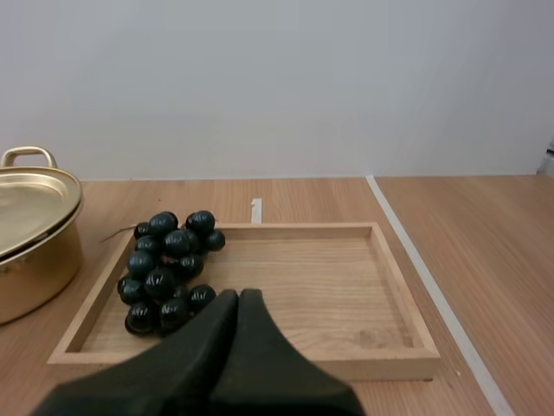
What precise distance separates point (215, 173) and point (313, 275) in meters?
0.246

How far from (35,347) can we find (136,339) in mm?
79

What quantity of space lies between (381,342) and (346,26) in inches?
13.73

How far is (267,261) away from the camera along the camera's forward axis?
326mm

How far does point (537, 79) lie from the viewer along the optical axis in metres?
0.435

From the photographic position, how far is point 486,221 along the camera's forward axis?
399 millimetres

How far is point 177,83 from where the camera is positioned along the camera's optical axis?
0.420m

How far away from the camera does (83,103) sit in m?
0.428

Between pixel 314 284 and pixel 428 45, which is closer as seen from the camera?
pixel 314 284

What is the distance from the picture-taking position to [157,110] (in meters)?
0.437

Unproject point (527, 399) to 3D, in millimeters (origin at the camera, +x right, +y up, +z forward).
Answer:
(165, -125, 222)

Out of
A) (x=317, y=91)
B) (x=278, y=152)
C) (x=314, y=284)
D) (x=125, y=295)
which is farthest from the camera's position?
(x=278, y=152)

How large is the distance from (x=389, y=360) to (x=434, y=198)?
28.6 cm

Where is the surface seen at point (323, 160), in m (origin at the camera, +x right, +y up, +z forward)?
(0.063, 0.073, 0.483)

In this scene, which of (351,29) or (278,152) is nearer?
(351,29)

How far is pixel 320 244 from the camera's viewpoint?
13.65 inches

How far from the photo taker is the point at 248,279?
1.000ft

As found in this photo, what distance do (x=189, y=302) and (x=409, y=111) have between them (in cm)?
37.7

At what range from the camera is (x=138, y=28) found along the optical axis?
385mm

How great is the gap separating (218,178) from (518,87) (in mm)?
424

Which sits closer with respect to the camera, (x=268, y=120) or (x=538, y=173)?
(x=268, y=120)

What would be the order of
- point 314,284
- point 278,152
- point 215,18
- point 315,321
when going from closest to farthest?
point 315,321, point 314,284, point 215,18, point 278,152

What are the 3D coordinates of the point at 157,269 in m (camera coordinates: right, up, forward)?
(-0.089, -0.042, 0.243)
